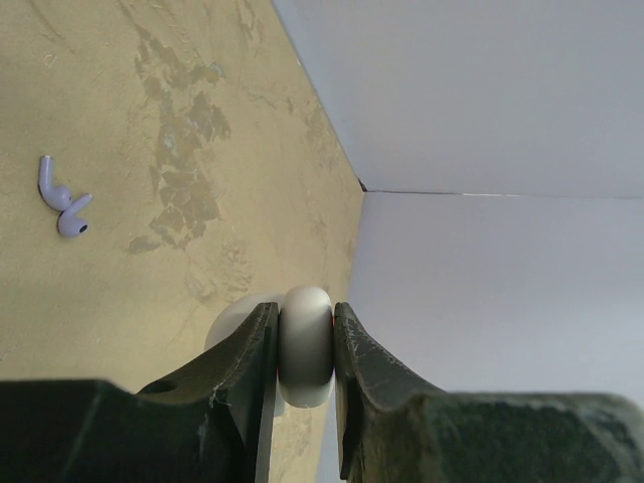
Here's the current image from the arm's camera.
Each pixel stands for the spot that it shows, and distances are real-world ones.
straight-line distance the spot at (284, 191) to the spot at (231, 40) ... 195 millimetres.
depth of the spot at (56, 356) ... 248 millimetres.
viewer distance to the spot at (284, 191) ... 530 millimetres.
